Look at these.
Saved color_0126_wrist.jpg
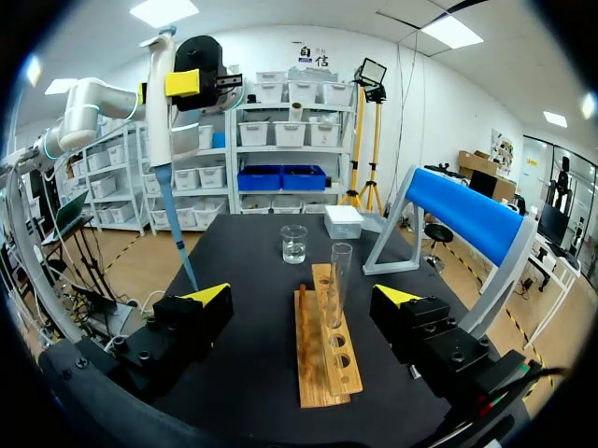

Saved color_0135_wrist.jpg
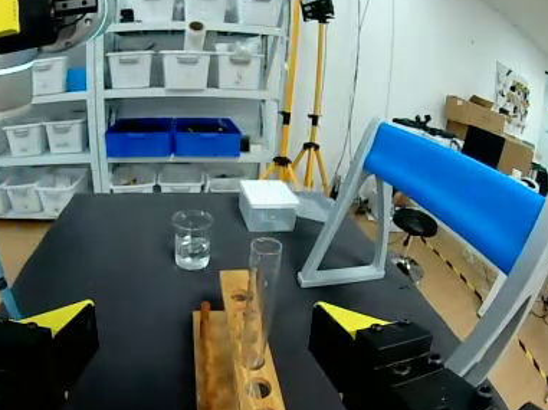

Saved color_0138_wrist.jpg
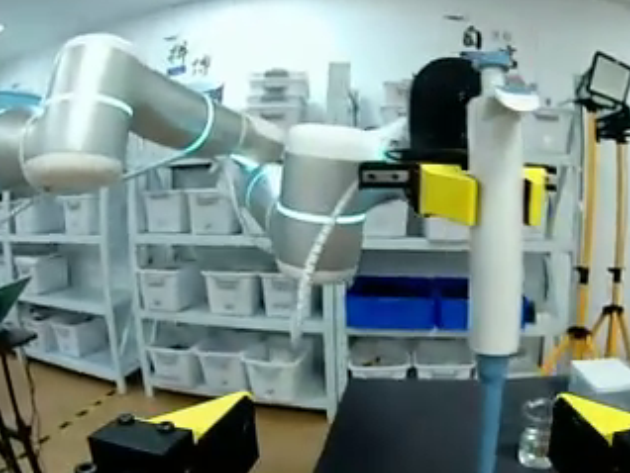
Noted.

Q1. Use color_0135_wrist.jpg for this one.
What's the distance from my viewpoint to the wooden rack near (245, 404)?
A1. 0.20 m.

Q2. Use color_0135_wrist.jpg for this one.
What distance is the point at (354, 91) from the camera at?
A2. 2.50 m.

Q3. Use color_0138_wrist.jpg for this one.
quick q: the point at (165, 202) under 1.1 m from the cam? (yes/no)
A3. No.

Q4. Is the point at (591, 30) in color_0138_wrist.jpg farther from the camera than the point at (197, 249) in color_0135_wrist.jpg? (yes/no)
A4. Yes.

